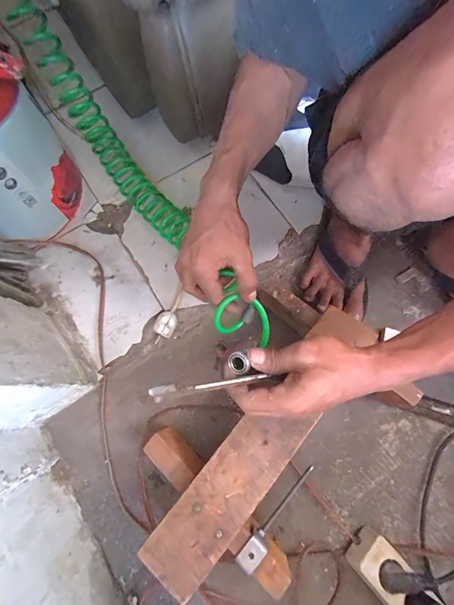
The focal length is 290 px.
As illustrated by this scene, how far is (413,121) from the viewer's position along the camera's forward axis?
16.7cm

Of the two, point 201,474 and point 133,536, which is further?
point 133,536

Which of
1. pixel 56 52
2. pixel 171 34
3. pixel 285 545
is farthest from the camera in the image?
pixel 56 52

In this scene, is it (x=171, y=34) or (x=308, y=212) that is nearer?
(x=171, y=34)

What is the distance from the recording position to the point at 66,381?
0.418 metres

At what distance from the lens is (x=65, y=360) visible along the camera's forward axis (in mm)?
452

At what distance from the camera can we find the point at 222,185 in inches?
12.89

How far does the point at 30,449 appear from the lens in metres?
0.429

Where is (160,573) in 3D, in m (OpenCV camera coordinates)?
(-0.078, 0.320, 0.345)

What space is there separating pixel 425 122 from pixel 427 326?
18.3 centimetres

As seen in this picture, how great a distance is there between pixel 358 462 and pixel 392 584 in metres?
0.143

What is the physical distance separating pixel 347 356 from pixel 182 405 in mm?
337

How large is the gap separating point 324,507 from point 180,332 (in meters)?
0.370

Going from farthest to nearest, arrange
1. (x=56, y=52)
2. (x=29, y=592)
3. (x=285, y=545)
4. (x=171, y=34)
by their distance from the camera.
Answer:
(x=56, y=52) → (x=285, y=545) → (x=171, y=34) → (x=29, y=592)

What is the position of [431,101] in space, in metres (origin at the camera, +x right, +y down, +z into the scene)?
(0.109, -0.107, 0.155)

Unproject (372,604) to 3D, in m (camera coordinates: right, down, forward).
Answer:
(0.207, 0.430, 0.416)

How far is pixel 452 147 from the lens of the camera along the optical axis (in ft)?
0.516

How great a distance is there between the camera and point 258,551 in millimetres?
372

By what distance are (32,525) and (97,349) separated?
9.91 inches

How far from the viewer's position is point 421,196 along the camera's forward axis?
0.185 metres

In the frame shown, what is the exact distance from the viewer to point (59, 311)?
54.0cm

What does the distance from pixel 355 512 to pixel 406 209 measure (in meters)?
0.474

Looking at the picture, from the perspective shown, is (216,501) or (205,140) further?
(205,140)
